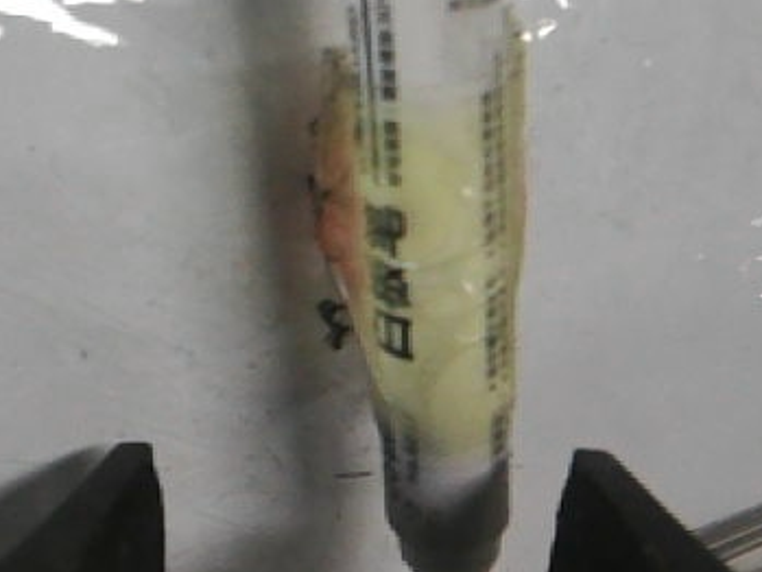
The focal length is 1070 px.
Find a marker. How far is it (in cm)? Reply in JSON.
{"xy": [433, 175], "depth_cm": 10.4}
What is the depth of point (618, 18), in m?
0.14
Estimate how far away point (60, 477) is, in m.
0.11
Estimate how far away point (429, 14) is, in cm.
9.7
